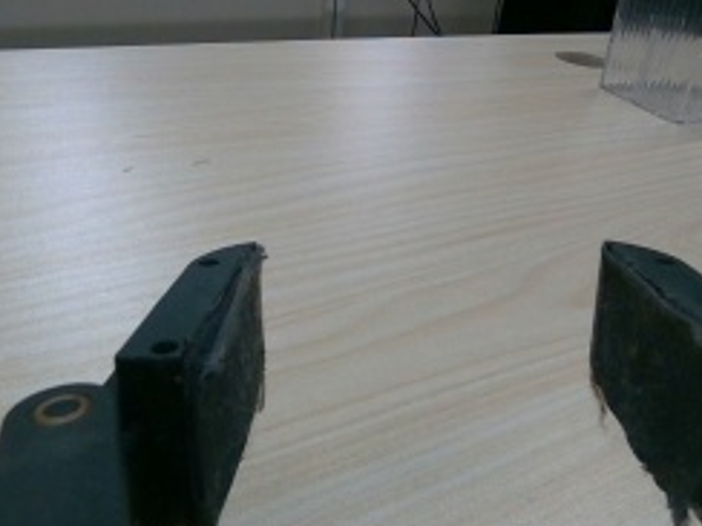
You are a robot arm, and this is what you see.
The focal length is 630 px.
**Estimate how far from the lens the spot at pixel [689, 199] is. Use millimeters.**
307

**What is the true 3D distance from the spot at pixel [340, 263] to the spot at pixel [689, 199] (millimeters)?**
192

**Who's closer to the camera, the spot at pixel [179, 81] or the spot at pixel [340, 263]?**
spot at pixel [340, 263]

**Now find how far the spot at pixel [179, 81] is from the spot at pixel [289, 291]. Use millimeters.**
221

